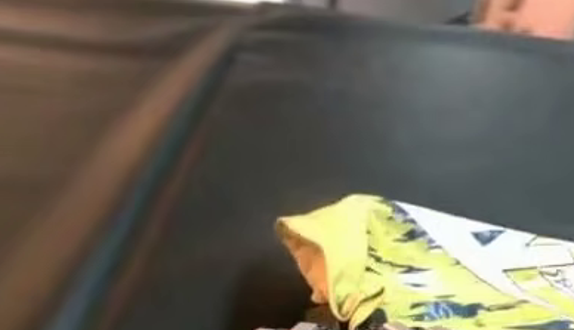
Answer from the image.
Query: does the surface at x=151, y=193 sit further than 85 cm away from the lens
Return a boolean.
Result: False
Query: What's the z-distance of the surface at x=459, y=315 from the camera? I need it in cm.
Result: 25.7 cm.
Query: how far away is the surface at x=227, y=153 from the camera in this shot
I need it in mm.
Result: 385 mm.
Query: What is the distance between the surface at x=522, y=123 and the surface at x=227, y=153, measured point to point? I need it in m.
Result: 0.268 m.
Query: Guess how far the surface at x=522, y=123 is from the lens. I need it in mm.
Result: 432 mm.
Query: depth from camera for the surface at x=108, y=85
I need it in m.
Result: 0.455 m.
